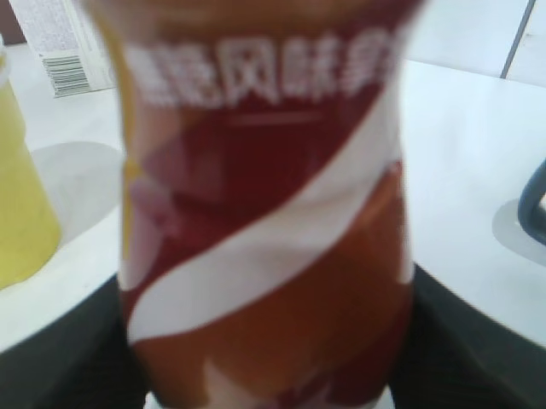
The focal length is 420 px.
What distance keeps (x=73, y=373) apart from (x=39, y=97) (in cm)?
22.8

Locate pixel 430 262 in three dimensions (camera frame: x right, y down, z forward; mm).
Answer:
(54, 26, 147)

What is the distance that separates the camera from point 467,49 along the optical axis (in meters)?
0.258

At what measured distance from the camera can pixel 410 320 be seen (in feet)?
0.289

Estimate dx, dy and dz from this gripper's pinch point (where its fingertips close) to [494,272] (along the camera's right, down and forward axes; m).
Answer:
(0.075, 0.003, 0.021)

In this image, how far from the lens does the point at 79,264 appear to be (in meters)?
0.154

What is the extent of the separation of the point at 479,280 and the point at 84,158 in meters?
0.175

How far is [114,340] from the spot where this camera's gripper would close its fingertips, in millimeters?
50

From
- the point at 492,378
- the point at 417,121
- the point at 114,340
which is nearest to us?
the point at 492,378

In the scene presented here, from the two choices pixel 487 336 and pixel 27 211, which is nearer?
pixel 487 336

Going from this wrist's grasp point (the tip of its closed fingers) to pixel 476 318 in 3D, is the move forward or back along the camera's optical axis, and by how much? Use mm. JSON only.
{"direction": "back", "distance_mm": 41}

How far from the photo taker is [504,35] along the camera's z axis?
0.246 metres

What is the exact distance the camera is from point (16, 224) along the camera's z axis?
0.474ft

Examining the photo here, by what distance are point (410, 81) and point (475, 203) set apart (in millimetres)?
103

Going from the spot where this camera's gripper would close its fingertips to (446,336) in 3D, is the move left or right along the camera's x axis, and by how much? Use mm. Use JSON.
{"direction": "right", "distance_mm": 31}

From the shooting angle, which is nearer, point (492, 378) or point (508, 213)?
point (492, 378)

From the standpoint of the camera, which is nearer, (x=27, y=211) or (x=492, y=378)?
(x=492, y=378)

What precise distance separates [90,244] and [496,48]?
9.66 inches

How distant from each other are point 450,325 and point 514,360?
0.042 feet

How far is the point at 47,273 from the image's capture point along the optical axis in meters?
0.152

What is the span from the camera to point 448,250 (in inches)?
5.89

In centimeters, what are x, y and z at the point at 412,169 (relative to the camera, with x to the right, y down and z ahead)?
(6.1, -0.9, 18.5)

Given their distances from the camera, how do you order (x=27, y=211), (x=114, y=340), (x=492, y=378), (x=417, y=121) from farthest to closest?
(x=417, y=121) > (x=27, y=211) > (x=114, y=340) > (x=492, y=378)

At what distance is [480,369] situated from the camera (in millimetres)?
63

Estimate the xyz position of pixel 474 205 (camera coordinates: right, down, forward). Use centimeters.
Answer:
(7.8, 0.7, 16.5)

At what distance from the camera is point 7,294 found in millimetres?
146
